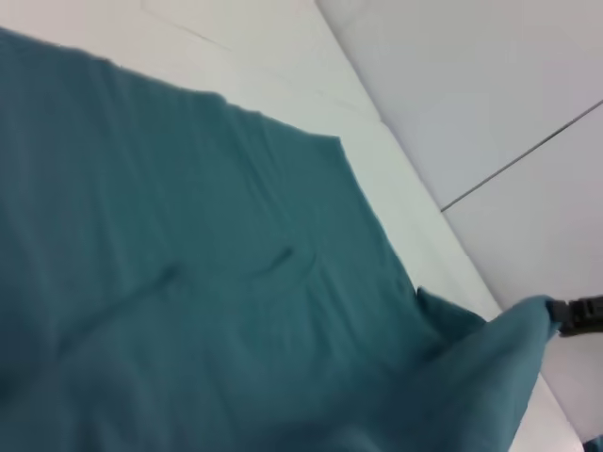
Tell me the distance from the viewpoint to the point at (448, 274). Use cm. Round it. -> 78 centimetres
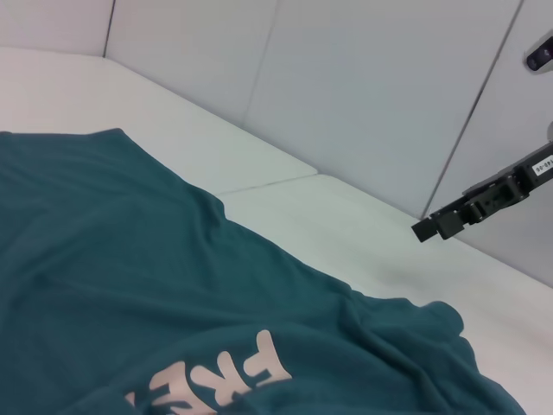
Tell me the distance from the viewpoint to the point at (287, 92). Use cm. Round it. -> 95 centimetres
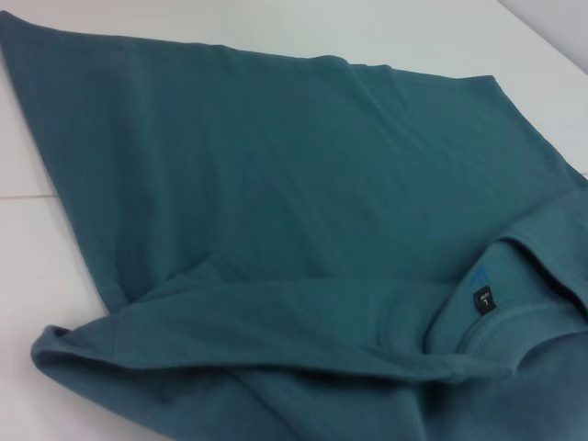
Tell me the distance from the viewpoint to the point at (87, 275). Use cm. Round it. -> 29 centimetres
